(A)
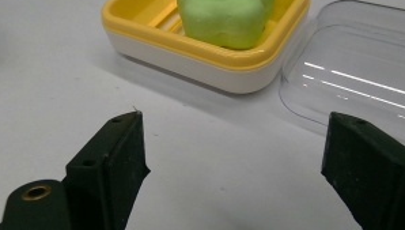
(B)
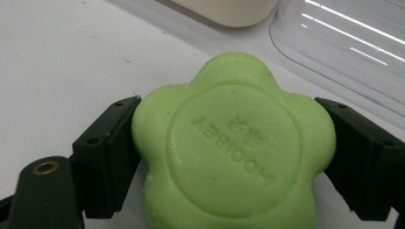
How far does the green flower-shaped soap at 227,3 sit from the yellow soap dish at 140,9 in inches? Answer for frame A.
3.4 inches
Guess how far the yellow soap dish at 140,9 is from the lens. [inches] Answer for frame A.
It's roughly 9.2 inches from the lens.
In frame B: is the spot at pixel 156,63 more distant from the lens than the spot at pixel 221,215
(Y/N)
Y
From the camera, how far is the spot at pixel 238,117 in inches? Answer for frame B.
That's 2.6 inches.
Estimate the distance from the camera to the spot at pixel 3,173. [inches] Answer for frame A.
Roughly 7.0 inches from the viewpoint.
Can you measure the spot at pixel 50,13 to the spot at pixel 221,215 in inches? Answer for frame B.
It comes to 5.8 inches.
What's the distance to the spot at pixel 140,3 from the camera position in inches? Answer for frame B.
Its depth is about 5.9 inches.
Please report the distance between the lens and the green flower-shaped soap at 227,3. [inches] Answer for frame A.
I'd say 7.0 inches.
